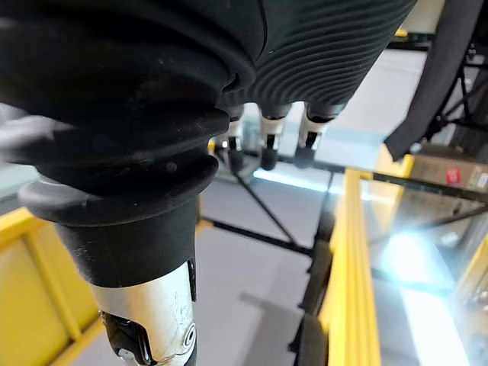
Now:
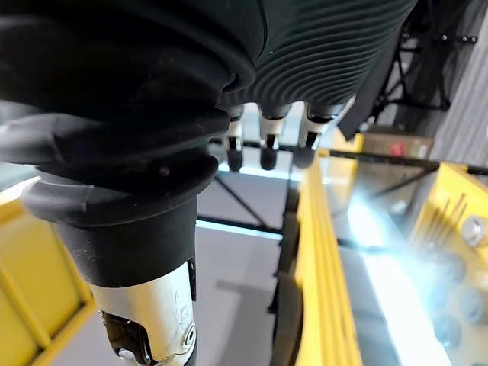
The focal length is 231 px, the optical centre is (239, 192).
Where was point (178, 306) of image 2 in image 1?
on the gripper
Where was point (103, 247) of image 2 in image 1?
on the gripper
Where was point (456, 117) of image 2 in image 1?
out of view
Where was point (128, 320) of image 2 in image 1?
on the gripper
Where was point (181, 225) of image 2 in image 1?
on the gripper
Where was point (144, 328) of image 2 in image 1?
on the gripper
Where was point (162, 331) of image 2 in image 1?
on the gripper
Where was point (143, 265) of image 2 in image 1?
on the gripper
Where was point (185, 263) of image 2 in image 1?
on the gripper
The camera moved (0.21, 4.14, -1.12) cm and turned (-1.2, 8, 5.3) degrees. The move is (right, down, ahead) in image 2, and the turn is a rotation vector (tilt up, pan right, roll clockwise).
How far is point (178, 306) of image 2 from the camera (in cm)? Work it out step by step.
In image 1: it moves with the camera, so can't triangulate
Estimated depth: about 8.3 cm
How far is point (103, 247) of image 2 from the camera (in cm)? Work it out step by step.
In image 1: it moves with the camera, so can't triangulate
Estimated depth: about 6.3 cm
